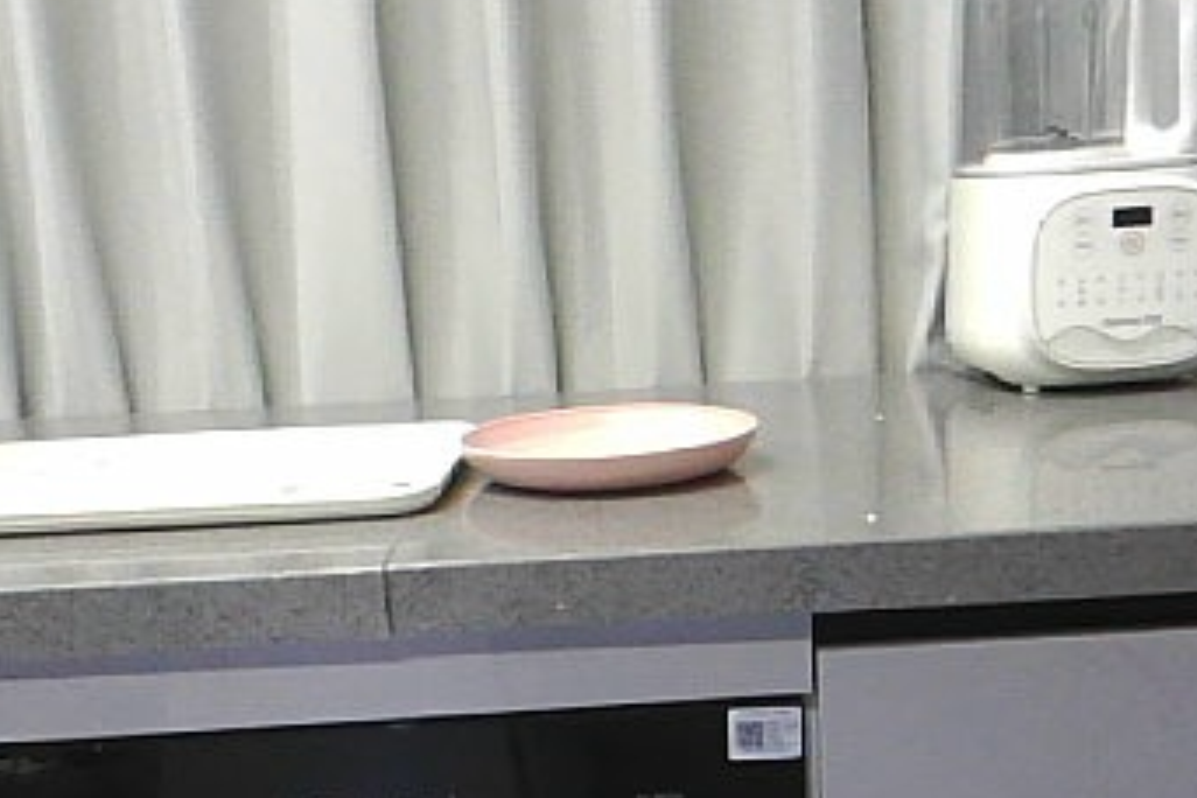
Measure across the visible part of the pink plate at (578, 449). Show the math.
Actual size ≈ 18.1 cm
Edge pixels: (463, 458), (750, 437)
Size in the image = √((750 − 463)² + (458 − 437)²) = 288 px
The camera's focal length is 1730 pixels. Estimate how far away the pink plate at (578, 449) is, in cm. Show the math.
Depth = focal length × actual size ÷ size in the image = 1730 × 18.1 ÷ 288 = 108.7 cm
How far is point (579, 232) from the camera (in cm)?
152.0
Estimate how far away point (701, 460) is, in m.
1.07
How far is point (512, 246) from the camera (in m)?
1.49
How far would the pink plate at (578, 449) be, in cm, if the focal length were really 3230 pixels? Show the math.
Depth = focal length × actual size ÷ size in the image = 3230 × 18.1 ÷ 288 = 203.0 cm
